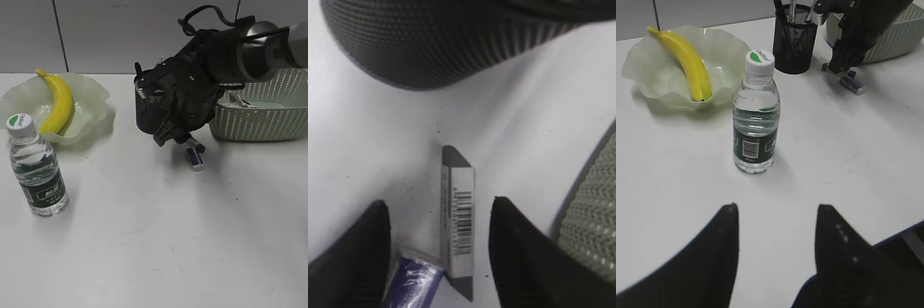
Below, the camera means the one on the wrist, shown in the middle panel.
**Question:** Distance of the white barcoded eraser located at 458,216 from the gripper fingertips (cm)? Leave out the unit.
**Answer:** 2.2

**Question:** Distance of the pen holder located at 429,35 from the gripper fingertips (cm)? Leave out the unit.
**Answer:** 7.0

